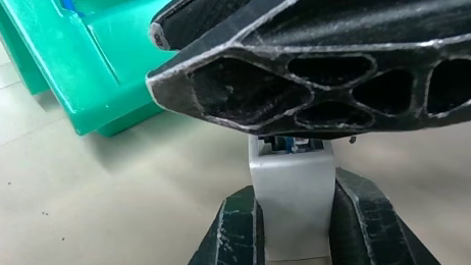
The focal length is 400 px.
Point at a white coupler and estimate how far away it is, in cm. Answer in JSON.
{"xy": [288, 195], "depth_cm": 8.8}
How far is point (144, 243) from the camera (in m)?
0.11
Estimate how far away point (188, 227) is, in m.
0.11
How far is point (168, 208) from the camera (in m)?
0.12
